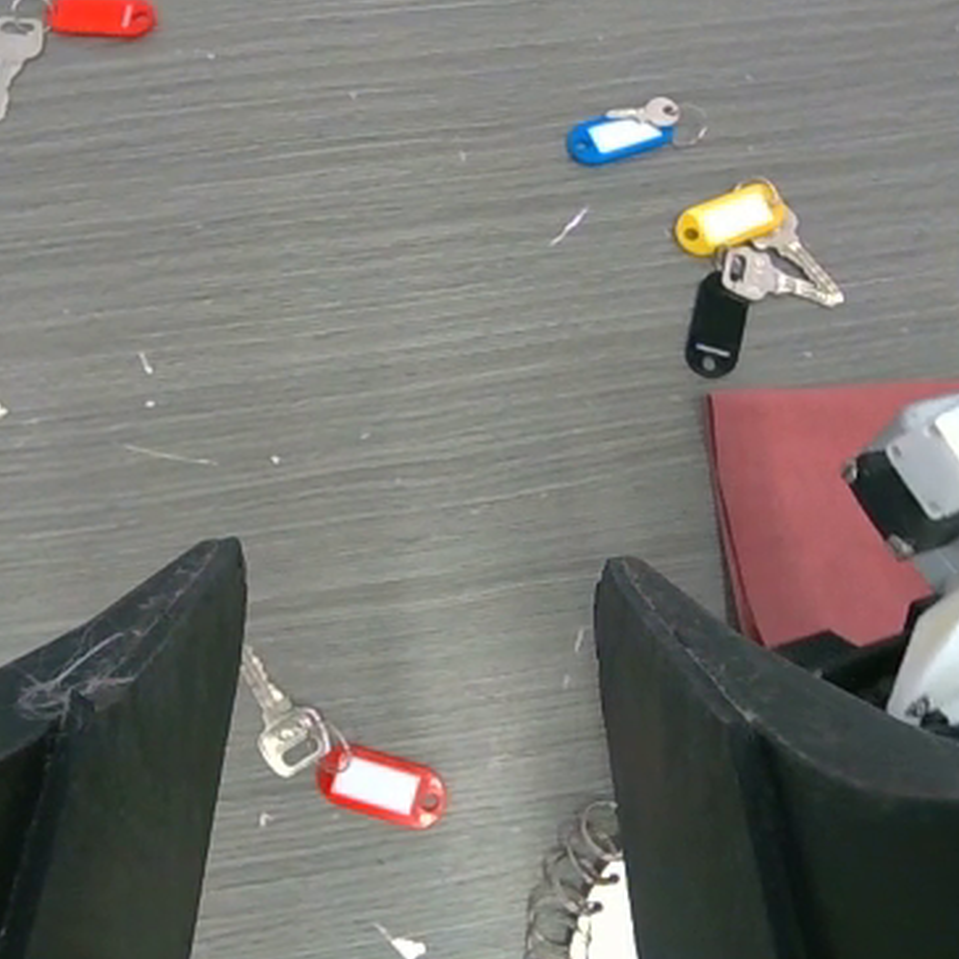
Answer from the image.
- To bring the red-headed key at (x=363, y=781) to the red key at (x=111, y=14), should the robot move it toward the left or the right side of the image?
= left
- On screen, must the red key at (x=111, y=14) move down or up to reach the red-headed key at (x=363, y=781)?
= down
